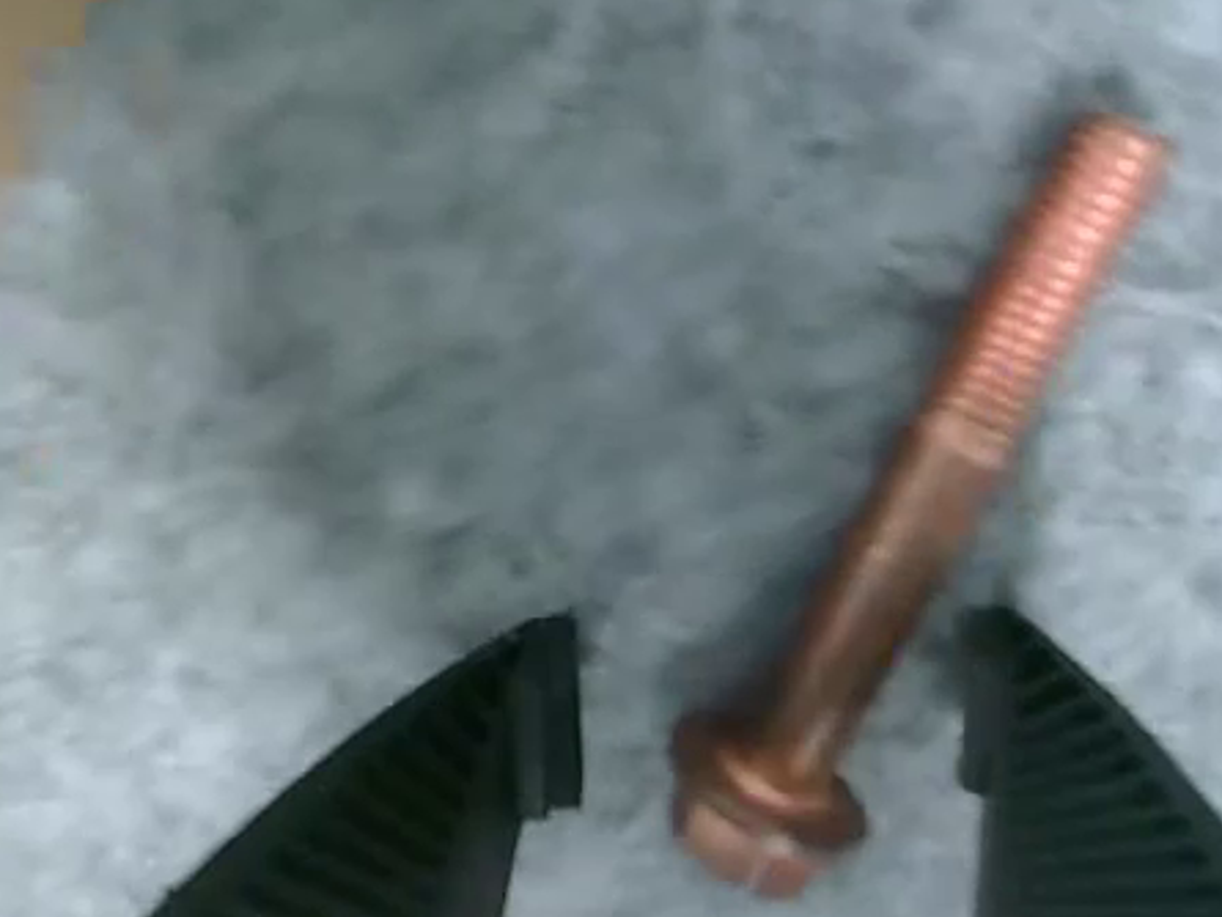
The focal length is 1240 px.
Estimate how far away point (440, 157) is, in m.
0.111
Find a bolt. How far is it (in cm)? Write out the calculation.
Position in the image: (932, 473)
Opposite edges: (725, 879), (1044, 179)
Apparent span = sqrt((1044 - 725)^2 + (879 - 179)^2) = 769 px
Physical span ≈ 6.9 cm
Depth = focal length * physical span / apparent span = 1240 * 6.9 / 769 = 11.1 cm
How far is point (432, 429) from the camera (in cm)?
11.8
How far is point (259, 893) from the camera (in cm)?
9.0
